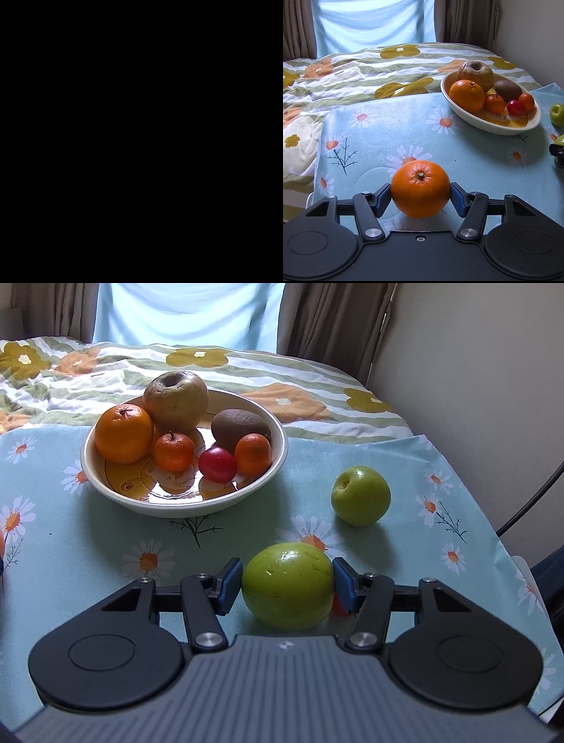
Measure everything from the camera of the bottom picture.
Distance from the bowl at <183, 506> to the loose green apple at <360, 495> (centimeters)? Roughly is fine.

Roughly 14 cm

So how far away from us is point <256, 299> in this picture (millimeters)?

Roughly 1134 mm

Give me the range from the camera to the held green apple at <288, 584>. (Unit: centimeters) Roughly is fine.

Roughly 12 cm

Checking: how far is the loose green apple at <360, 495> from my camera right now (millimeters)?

Roughly 212 mm

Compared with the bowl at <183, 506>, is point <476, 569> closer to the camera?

No

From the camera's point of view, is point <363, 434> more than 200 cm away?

No

